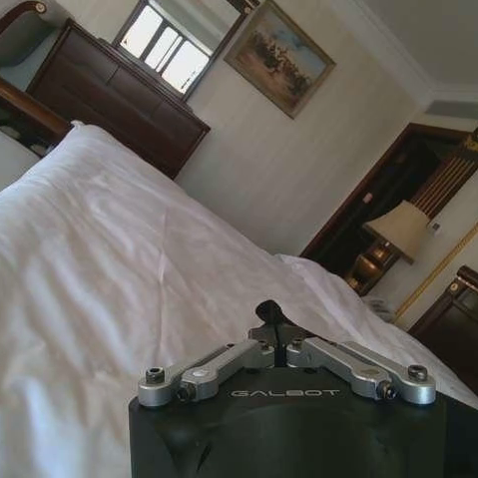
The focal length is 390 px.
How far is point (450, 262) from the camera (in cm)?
253.4
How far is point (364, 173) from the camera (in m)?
3.933
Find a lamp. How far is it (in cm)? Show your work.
Location: (400, 228)
Opposite edges: (389, 242), (416, 207)
Size in pixels = √((416 - 389)² + (242 - 207)²) = 44 px
Real size ≈ 30.5 cm
Distance = focal length · real size / size in pixels = 390 · 30.5 / 44 = 270.3 cm
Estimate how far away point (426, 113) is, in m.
3.664
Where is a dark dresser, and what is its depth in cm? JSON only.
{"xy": [85, 81], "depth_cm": 269.8}
